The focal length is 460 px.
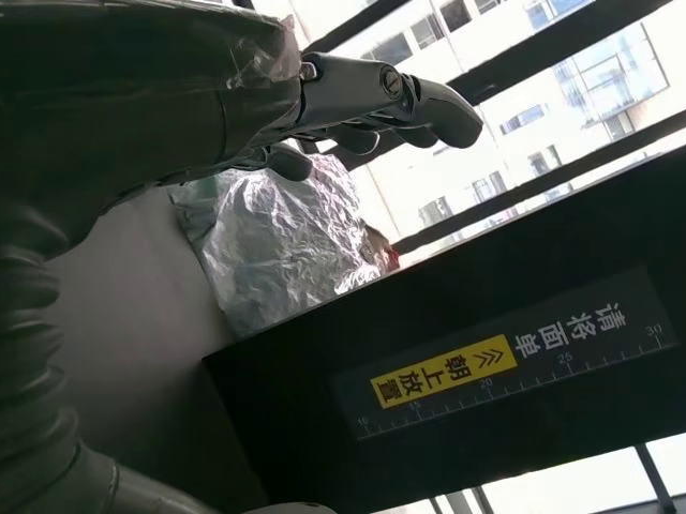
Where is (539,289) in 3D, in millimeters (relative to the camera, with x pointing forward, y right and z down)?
(255, 112, 18)

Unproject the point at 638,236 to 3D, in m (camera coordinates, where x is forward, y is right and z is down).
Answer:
(0.234, 0.155, -0.011)

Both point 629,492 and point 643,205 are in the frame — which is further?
point 629,492

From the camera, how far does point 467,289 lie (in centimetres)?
27.1

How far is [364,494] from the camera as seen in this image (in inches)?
12.25

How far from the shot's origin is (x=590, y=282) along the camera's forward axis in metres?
0.24

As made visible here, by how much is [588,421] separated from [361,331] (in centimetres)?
14.3

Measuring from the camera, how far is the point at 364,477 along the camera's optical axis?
0.31 metres

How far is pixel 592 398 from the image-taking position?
0.823 ft

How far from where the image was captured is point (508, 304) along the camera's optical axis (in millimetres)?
263

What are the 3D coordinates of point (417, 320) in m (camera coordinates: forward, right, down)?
(0.284, 0.046, 0.039)

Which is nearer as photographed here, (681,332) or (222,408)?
(681,332)

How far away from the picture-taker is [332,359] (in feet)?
1.01

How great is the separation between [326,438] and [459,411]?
3.76 inches

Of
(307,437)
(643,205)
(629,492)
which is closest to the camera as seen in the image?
(643,205)

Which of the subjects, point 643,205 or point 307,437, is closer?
point 643,205

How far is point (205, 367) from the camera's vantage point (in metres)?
0.35

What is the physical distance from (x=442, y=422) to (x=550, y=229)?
0.14 metres

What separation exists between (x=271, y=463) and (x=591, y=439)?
0.707 ft

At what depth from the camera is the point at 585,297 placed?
0.809ft

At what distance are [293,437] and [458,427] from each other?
0.386 ft

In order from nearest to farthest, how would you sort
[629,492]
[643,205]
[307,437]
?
[643,205], [307,437], [629,492]

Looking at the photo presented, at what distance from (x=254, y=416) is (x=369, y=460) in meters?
0.09
